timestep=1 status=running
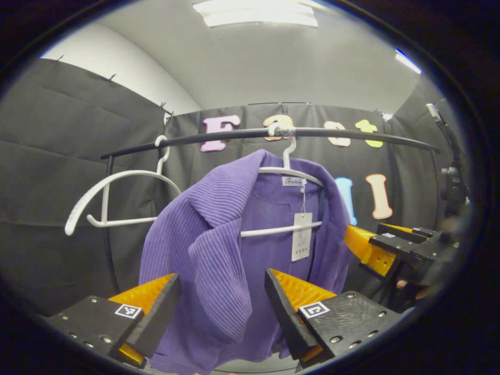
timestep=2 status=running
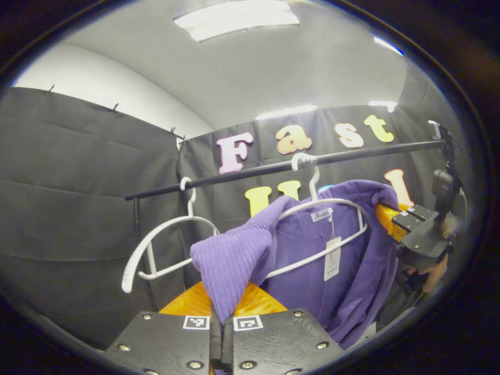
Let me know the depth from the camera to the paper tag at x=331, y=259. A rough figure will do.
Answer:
25 cm
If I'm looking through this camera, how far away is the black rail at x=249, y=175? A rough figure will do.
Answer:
32 cm
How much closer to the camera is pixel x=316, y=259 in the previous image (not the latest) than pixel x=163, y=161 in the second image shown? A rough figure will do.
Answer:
89 cm
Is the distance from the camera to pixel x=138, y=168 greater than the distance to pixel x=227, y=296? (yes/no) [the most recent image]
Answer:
Yes
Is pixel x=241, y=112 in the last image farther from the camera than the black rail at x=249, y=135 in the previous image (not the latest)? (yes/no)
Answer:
Yes
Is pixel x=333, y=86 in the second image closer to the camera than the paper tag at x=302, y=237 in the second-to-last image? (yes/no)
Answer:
No
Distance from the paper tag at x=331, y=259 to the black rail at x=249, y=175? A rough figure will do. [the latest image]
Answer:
24 cm
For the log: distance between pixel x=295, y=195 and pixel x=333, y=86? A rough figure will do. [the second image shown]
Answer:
215 cm
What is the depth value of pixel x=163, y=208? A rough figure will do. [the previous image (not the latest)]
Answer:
93 cm
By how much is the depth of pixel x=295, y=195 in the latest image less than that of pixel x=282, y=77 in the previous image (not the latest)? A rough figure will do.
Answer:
101 cm
